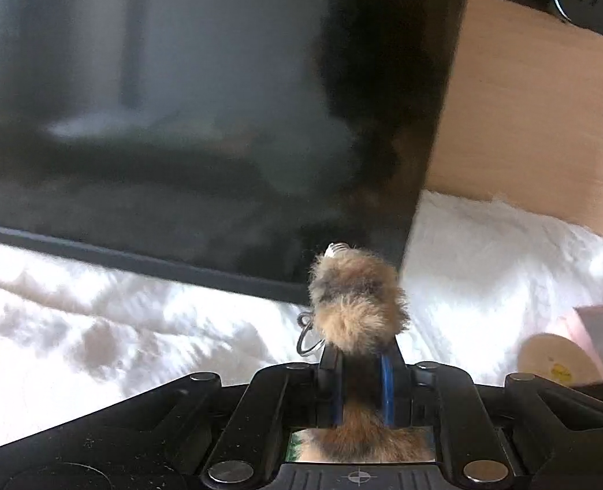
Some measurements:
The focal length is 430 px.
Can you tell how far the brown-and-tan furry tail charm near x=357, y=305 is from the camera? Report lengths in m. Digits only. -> 0.134
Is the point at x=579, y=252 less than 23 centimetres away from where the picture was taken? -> no
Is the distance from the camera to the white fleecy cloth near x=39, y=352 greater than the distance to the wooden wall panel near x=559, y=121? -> no
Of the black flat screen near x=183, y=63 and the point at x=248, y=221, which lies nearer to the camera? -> black flat screen near x=183, y=63
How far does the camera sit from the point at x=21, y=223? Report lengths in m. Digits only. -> 0.320
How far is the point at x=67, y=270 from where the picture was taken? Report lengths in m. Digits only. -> 0.351
